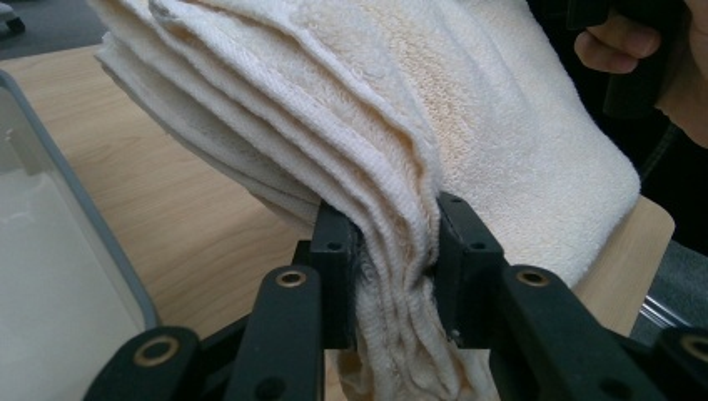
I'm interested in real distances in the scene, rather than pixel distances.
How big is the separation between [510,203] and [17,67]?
50.1 cm

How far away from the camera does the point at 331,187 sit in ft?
0.286

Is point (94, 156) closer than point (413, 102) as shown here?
No

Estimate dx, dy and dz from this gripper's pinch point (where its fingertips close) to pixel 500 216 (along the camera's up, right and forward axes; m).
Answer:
(0.002, 0.038, 0.004)

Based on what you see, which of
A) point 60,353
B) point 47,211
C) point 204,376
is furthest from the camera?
point 47,211

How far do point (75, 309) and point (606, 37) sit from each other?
1.120 feet

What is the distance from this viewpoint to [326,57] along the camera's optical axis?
8.3 cm

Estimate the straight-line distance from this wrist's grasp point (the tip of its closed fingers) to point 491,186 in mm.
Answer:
37

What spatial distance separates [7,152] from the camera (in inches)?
10.76

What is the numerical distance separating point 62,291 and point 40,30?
5.704 ft

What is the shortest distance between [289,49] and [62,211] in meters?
0.279

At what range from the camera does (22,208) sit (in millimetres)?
266

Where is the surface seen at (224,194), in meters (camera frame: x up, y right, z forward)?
(0.005, -0.110, 0.308)

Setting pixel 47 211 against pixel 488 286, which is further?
pixel 47 211

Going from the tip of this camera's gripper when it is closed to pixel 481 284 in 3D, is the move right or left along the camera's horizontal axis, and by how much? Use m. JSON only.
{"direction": "right", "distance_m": 0.017}

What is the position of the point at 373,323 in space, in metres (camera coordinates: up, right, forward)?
(-0.030, 0.005, 0.087)

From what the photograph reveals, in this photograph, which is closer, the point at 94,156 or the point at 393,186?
the point at 393,186

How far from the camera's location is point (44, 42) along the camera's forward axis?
53.95 inches

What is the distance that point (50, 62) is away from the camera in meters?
0.393

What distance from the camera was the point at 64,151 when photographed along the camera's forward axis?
1.025ft

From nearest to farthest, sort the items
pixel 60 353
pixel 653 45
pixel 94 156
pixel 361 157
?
pixel 361 157, pixel 653 45, pixel 60 353, pixel 94 156

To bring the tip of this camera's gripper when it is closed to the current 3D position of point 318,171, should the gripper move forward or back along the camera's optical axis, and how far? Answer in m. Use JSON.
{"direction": "back", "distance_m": 0.027}

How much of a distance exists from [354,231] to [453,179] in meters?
0.038

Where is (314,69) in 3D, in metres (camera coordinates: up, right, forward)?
(0.030, -0.009, 0.084)

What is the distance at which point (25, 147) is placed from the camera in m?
0.271

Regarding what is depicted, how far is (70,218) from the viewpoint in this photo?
26.6 centimetres

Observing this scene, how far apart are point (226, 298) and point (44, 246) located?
13.1 centimetres
